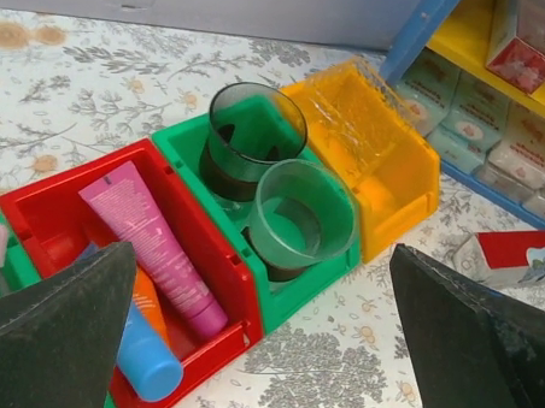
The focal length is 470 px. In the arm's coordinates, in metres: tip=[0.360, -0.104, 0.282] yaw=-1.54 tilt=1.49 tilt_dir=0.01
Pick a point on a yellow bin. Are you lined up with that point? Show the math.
Yellow bin: at (358, 145)
Spot straight below the gripper: (174, 376)
Error right in the picture ≈ 0.138 m
Error up in the picture ≈ 0.210 m
Picture right, in the arm's axes = (cos(yaw), sin(yaw)) = (cos(-1.54), sin(-1.54)) = (0.031, -1.000)
Picture up, in the arm's axes = (-sin(yaw), cos(yaw)) = (1.000, 0.031)
Move = error right × picture right + error up × picture up = 0.138 × (0.031, -1.000) + 0.210 × (1.000, 0.031) = (0.214, -0.131) m
Target = tip + move = (0.360, -0.104) + (0.214, -0.131) = (0.574, -0.235) m
Distance to move = √(0.214² + (-0.131)²) = 0.251 m
Lined up (within 0.02 m)? 0.251 ≥ 0.02, so no
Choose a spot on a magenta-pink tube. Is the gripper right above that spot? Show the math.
Magenta-pink tube: at (121, 199)
Spot straight below the gripper: (174, 376)
Error right in the picture ≈ -0.051 m
Error up in the picture ≈ 0.132 m
Picture right, in the arm's axes = (cos(yaw), sin(yaw)) = (cos(-1.54), sin(-1.54)) = (0.031, -1.000)
Picture up, in the arm's axes = (-sin(yaw), cos(yaw)) = (1.000, 0.031)
Move = error right × picture right + error up × picture up = -0.051 × (0.031, -1.000) + 0.132 × (1.000, 0.031) = (0.130, 0.055) m
Target = tip + move = (0.360, -0.104) + (0.130, 0.055) = (0.490, -0.049) m
Distance to move = √(0.130² + 0.055²) = 0.141 m
Lined up (within 0.02 m)? 0.141 ≥ 0.02, so no
